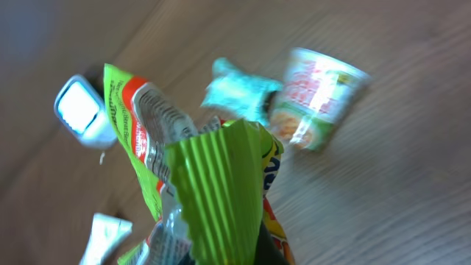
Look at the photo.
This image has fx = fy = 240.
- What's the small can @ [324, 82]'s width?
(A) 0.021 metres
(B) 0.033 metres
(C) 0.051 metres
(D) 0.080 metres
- D
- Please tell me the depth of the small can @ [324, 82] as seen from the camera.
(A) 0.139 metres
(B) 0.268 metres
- B
